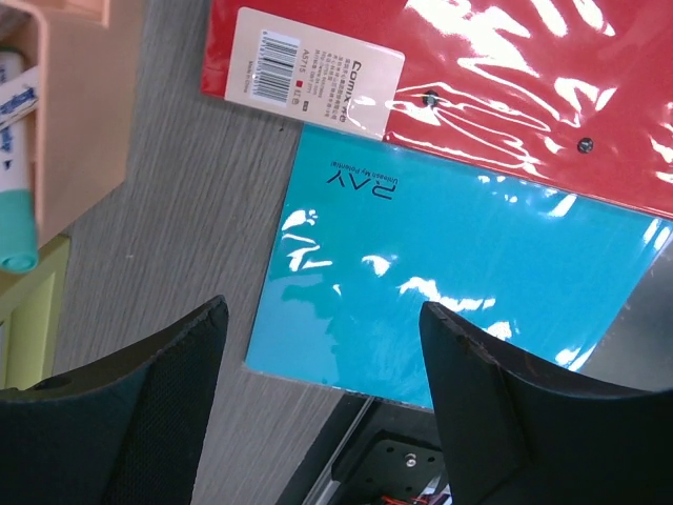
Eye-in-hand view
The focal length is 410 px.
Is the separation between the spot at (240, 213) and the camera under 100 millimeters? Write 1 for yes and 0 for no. 0
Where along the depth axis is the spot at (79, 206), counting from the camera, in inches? Approximately 7.1 inches.
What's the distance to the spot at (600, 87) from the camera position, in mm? Approximately 202 millimeters.
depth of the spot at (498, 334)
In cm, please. Approximately 28.6 centimeters.
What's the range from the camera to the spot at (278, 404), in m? Approximately 0.317 meters.
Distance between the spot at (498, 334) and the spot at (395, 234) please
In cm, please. Approximately 10.7 centimeters.
